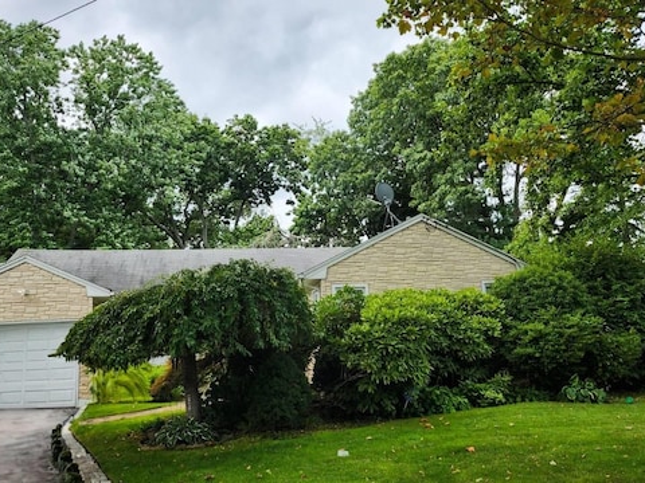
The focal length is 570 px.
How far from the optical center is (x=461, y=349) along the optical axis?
1025 centimetres

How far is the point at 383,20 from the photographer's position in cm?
638

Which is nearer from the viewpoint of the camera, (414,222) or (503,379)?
(503,379)

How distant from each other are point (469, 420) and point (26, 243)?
21.3m

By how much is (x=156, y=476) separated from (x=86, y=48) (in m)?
24.5

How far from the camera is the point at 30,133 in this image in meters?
24.7

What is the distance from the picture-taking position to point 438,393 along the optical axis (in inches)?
387

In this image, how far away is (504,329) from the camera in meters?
10.8

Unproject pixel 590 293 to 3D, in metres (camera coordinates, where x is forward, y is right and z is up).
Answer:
(11.35, 5.42, -1.05)

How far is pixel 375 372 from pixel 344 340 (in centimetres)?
80

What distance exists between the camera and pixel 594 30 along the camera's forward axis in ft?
31.7

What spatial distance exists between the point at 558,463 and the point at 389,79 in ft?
68.4

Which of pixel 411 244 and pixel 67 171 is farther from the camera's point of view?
pixel 67 171

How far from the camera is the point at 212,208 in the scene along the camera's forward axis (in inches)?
1280

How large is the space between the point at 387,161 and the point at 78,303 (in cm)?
1539

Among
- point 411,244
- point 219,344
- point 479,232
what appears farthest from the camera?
point 479,232

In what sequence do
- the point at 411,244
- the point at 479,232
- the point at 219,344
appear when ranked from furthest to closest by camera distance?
1. the point at 479,232
2. the point at 411,244
3. the point at 219,344

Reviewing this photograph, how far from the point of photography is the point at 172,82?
29152 millimetres

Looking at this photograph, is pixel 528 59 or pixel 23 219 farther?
pixel 23 219

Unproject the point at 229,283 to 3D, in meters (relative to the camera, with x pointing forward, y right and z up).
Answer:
(8.27, -1.34, -0.61)

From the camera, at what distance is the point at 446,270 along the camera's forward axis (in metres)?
15.5

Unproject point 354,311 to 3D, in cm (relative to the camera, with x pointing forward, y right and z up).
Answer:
(1038, 58, -128)

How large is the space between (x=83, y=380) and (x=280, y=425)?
8.57 metres
